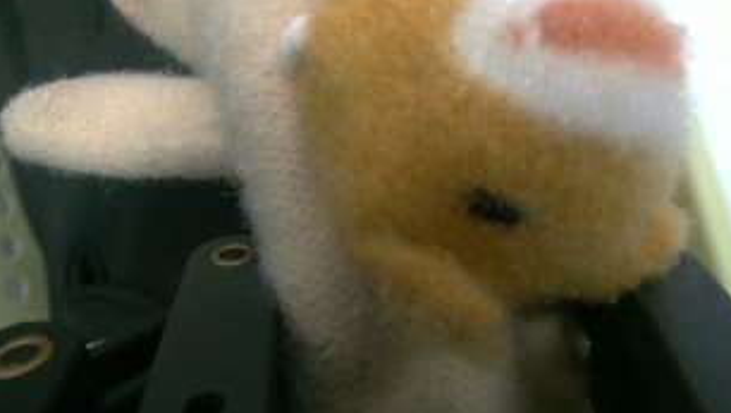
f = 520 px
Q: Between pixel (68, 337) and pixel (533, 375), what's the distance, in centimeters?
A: Roughly 6.1 cm
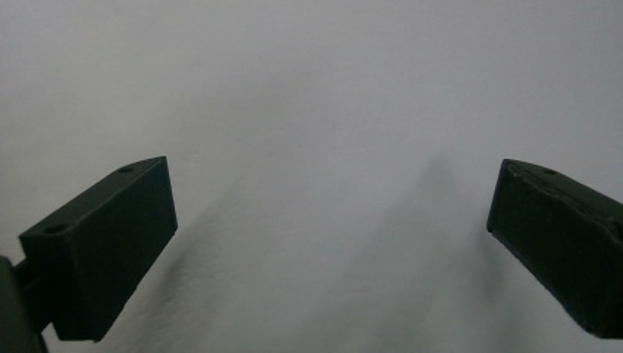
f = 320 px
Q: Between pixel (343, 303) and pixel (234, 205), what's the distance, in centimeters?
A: Roughly 4.9 cm
